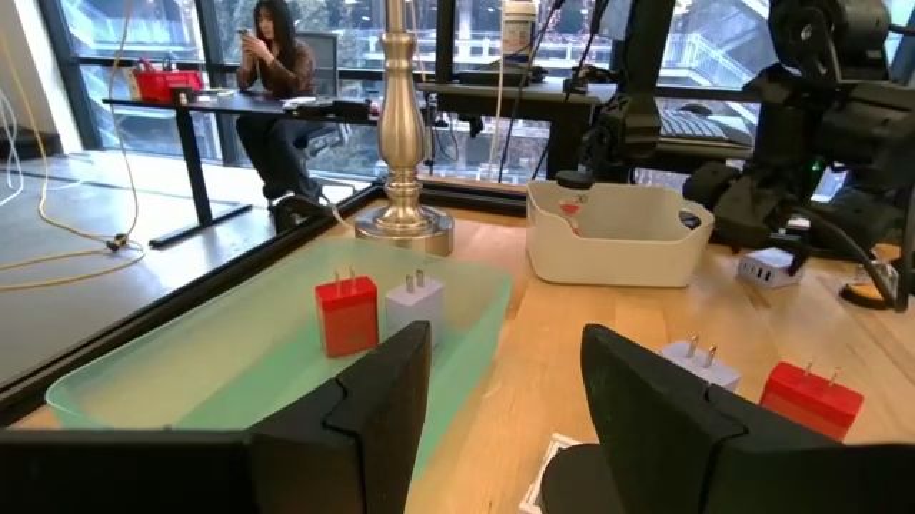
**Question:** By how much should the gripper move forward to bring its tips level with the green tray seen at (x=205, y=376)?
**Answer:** It's 7.6 in.

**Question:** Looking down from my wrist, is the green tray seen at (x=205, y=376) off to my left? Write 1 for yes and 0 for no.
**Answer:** 1

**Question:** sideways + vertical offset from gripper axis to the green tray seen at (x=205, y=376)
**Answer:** You'd move 7.9 in to the left and 5.5 in down.

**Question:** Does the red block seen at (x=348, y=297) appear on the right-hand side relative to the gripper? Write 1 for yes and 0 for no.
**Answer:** 0

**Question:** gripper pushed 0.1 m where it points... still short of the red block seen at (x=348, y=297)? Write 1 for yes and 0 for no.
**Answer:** 1

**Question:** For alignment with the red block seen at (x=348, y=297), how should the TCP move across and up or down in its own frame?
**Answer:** To center the red block seen at (x=348, y=297) on the tool axis, the gripper moves 4.0 in to the left and 3.9 in down.

